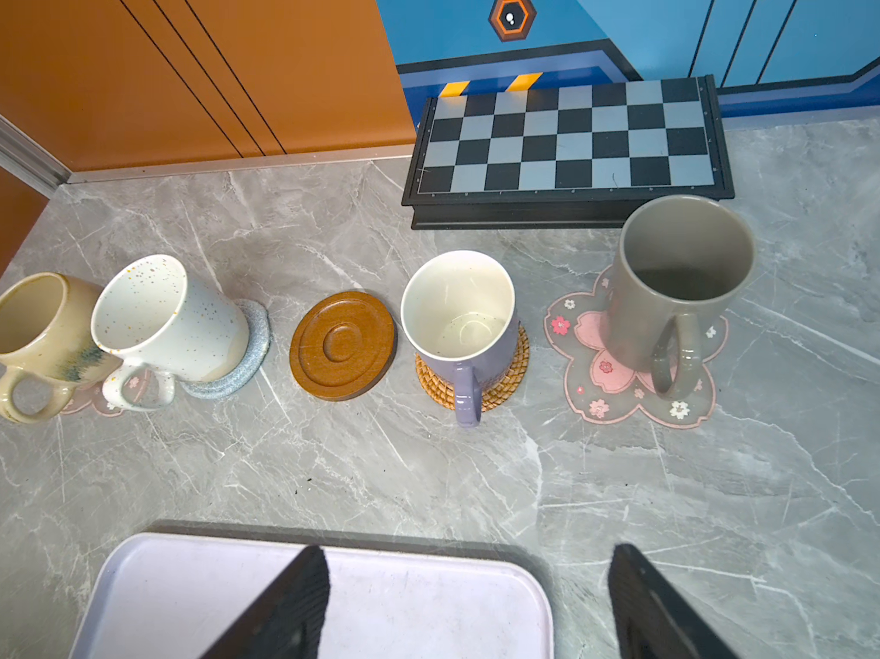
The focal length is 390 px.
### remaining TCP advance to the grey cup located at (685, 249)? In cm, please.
I'd say 23.0 cm.

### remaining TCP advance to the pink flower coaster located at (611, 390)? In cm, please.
I'd say 21.9 cm.

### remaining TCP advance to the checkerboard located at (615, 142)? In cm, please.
I'd say 37.8 cm.

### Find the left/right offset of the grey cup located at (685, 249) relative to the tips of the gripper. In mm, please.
Looks like 168 mm to the right.

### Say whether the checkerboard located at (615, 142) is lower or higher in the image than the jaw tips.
In the image, the checkerboard located at (615, 142) appears higher than the jaw tips.

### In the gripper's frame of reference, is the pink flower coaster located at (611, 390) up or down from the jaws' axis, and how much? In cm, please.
Move the gripper 10.1 cm down.

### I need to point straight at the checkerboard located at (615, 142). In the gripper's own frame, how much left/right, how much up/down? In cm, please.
Go 15.6 cm to the right and 7.5 cm up.

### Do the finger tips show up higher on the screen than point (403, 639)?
Yes.

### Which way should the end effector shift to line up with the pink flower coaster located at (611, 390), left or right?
The answer is right.

